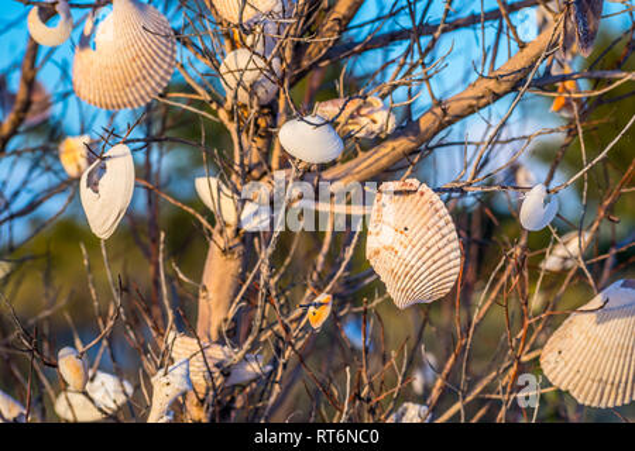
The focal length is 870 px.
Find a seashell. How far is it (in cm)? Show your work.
Pixel: (412, 243)
Endpoints: (398, 182), (426, 302)
Apparent size = sqrt((426 - 398)**2 + (302 - 182)**2) = 123 px
Physical size ~ 8.0 cm
Distance from the camera = focal length * physical size / apparent size = 870 * 8.0 / 123 = 56.6 cm
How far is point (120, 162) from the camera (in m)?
0.528
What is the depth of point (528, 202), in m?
0.522
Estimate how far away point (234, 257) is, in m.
0.608
